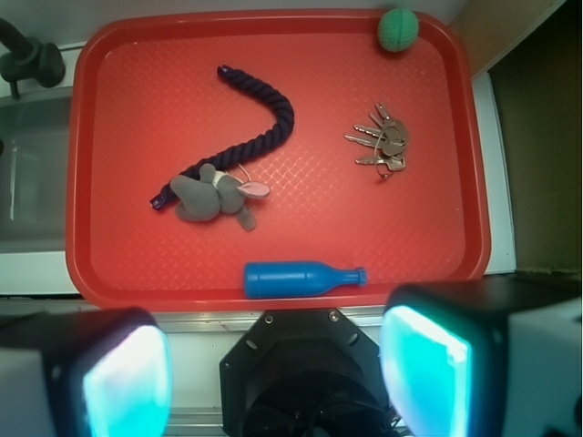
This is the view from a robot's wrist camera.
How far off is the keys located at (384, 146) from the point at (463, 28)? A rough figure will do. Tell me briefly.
I get 16cm.
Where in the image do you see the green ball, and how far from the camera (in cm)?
(398, 29), 29cm
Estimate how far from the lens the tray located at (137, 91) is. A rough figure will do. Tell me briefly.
That's 31cm.
